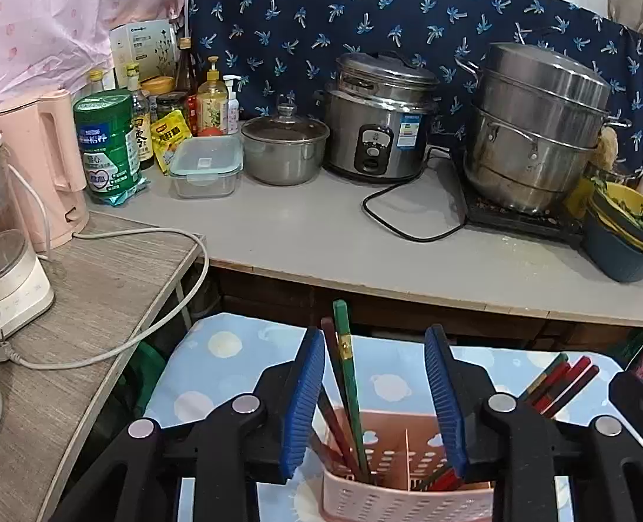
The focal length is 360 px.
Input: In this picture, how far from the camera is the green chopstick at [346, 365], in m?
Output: Approximately 0.226 m.
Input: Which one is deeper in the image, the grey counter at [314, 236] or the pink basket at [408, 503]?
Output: The farther one is the grey counter.
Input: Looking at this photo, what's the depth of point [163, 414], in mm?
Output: Approximately 376 mm.
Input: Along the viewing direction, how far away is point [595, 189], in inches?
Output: I'd estimate 23.0 in.
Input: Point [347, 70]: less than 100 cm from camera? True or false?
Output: true
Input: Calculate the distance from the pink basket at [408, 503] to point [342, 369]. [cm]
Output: Just about 11.8 cm.
